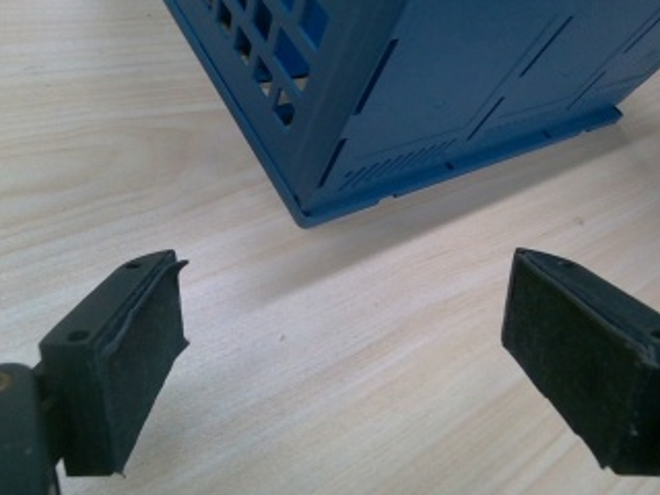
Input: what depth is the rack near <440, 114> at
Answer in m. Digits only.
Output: 0.163
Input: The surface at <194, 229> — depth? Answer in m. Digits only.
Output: 0.161
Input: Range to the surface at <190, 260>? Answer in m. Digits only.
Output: 0.154
